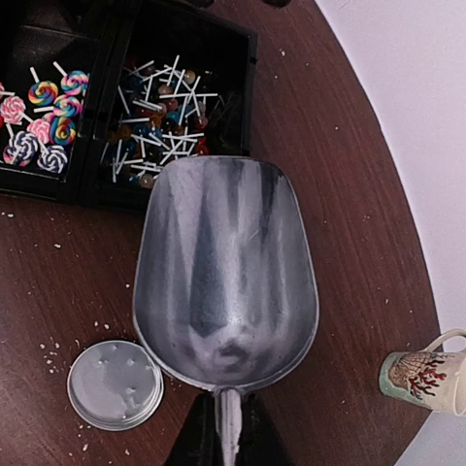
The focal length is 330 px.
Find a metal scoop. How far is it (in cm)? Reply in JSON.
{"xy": [225, 293], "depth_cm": 10.6}
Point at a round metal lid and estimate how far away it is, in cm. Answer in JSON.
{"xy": [116, 388], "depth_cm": 26.5}
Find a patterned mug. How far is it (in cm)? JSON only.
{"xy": [433, 381], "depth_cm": 35.6}
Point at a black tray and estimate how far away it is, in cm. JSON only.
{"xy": [211, 44], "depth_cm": 27.8}
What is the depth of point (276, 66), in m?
0.42
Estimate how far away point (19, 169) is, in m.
0.20
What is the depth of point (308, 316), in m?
0.10
